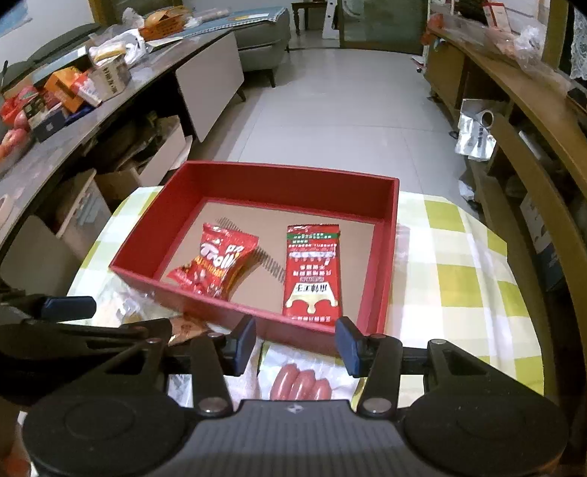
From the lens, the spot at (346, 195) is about 33.9 centimetres away.
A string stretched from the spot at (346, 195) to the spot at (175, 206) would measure 22.9 centimetres.
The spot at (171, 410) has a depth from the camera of 4.8 centimetres.
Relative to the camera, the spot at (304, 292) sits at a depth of 28.6 centimetres.
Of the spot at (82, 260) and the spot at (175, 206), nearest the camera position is the spot at (175, 206).
